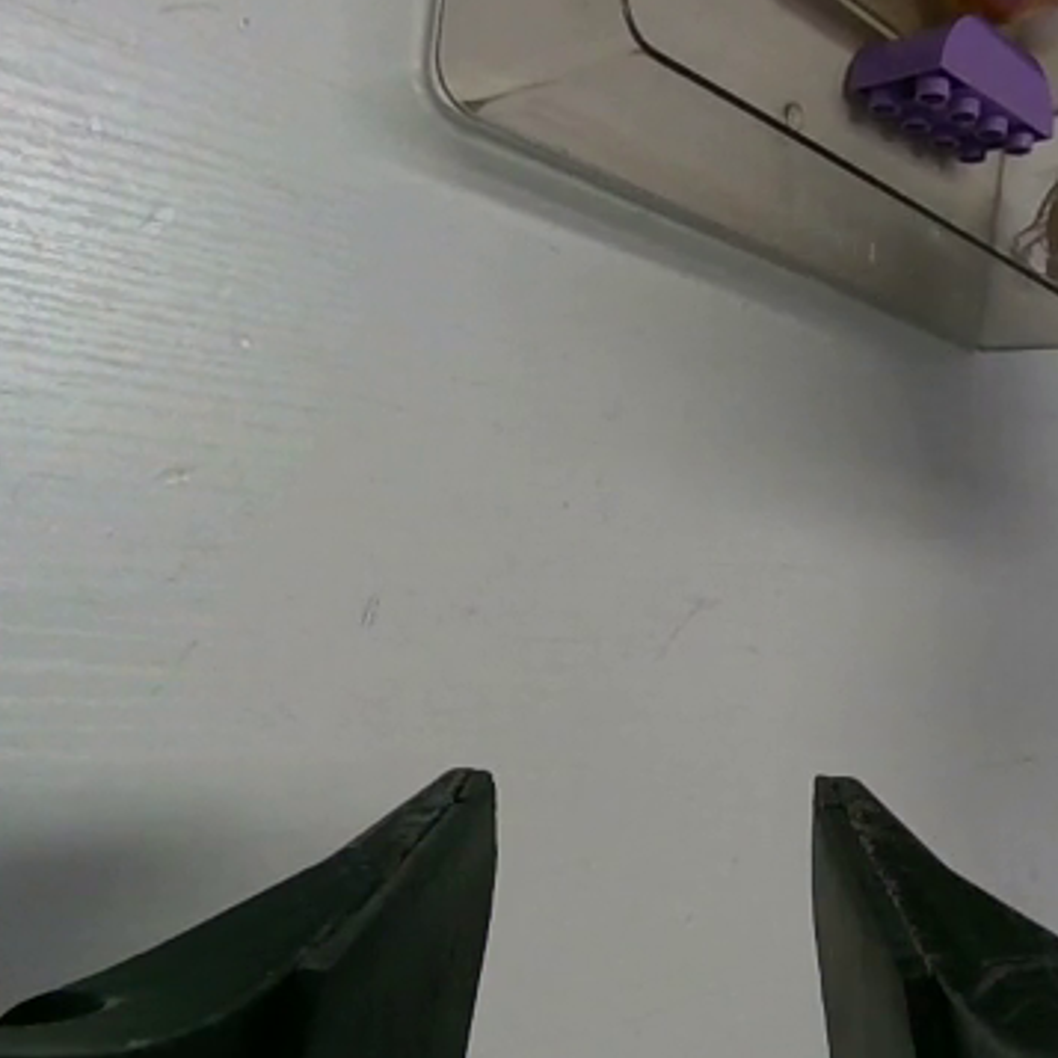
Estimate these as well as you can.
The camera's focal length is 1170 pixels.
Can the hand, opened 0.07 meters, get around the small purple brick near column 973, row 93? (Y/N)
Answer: Y
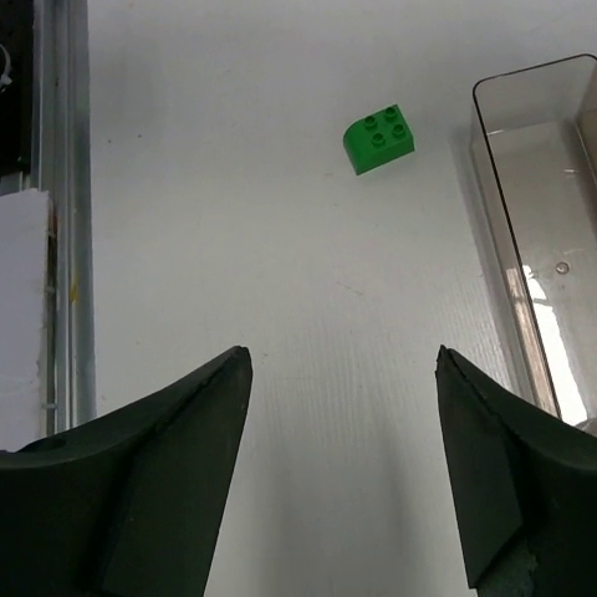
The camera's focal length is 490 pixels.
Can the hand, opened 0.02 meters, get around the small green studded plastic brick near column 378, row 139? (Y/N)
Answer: N
